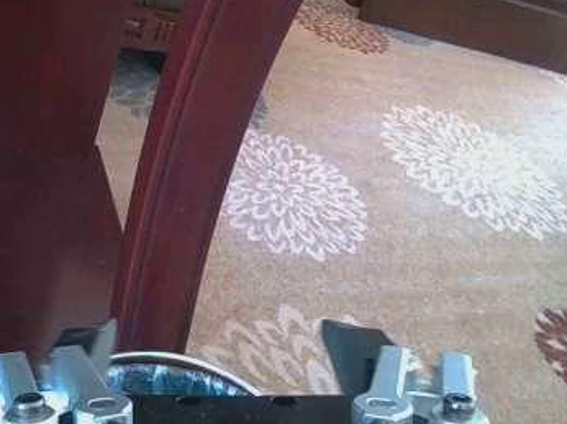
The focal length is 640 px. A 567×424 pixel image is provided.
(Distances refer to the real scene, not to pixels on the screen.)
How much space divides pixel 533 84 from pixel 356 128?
89.6cm

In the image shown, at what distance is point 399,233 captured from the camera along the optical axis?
115.9 cm

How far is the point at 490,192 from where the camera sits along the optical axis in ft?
4.595

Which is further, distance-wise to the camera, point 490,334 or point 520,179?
point 520,179

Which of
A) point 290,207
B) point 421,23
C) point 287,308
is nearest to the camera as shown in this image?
point 287,308

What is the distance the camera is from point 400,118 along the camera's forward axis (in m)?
1.520

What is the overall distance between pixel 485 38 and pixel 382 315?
1.396 meters

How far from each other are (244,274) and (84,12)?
16.66 inches

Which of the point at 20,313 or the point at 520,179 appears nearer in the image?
the point at 20,313

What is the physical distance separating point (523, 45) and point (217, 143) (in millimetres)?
1900

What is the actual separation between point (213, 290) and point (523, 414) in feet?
1.498

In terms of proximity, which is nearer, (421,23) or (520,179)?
(520,179)

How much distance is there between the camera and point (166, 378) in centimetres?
44.6

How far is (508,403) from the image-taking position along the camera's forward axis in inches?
37.09

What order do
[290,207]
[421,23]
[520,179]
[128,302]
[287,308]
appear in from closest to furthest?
[128,302]
[287,308]
[290,207]
[520,179]
[421,23]

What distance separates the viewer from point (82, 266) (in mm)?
731

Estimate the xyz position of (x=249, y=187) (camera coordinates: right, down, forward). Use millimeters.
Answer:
(-59, -42, 1094)

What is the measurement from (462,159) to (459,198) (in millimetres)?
177

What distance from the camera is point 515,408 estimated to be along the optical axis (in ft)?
3.091

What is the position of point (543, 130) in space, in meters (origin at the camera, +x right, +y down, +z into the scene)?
(0.671, -0.217, 1.784)

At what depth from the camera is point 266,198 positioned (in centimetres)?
108.6

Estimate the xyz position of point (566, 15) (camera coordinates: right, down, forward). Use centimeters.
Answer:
(86.6, -61.3, 210.5)

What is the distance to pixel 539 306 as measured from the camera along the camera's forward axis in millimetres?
1150
